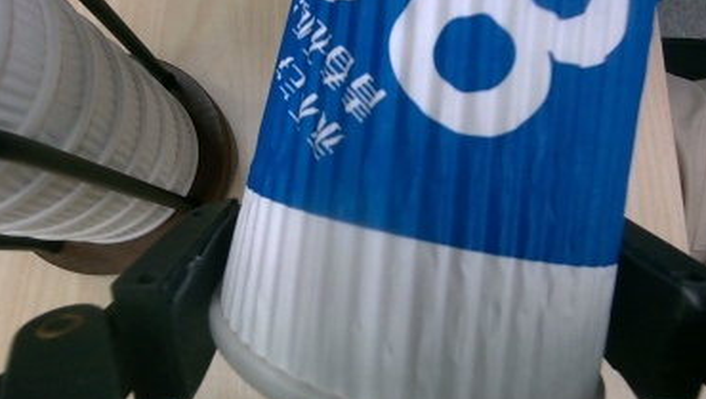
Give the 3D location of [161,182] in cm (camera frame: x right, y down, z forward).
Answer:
(-7.9, -0.7, 17.0)

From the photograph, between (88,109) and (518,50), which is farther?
(88,109)

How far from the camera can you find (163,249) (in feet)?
0.242

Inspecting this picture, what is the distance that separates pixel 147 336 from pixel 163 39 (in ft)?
0.667

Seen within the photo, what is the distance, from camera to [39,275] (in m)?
0.198

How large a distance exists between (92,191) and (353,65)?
0.118m

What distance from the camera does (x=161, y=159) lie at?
0.543ft

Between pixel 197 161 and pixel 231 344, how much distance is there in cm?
14.9

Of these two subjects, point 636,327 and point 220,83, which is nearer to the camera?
point 636,327

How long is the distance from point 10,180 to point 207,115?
0.104 m

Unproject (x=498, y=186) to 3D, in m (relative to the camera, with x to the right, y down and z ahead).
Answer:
(0.019, -0.002, 0.052)

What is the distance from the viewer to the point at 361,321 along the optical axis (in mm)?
54

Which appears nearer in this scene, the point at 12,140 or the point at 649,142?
the point at 12,140

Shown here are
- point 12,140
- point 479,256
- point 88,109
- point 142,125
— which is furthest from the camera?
point 142,125

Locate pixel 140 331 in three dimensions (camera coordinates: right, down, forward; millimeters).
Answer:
(-33, 20, 64)

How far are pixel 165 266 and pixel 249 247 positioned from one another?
0.015 meters

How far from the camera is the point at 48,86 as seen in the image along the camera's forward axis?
10.6 cm

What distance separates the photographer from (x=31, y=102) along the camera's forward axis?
0.334 feet

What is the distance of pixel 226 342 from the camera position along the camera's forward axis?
6.6cm

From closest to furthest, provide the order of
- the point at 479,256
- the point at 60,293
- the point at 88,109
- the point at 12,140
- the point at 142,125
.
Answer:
the point at 479,256
the point at 12,140
the point at 88,109
the point at 142,125
the point at 60,293

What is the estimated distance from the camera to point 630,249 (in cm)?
7.2

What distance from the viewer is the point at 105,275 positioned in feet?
0.646

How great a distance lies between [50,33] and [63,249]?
11.9cm
